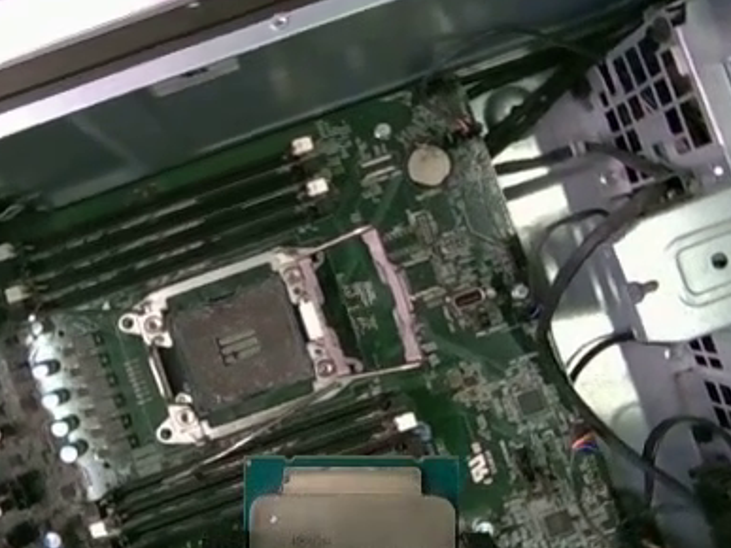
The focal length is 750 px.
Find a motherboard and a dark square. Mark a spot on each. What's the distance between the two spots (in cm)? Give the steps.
Motherboard: pixel (305, 291), depth ≈ 35.5 cm
Dark square: pixel (238, 342), depth ≈ 35.7 cm
Gap across the image ≈ 4.0 cm
Depth gap = 35.7 - 35.5 = 0.2 cm
Straight-line distance = √(gap across the image² + depth gap²) = √(4.0² + 0.2²) = 4.0 cm
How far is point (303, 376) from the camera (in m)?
0.355
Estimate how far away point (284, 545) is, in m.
0.153
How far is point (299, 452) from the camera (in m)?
0.354
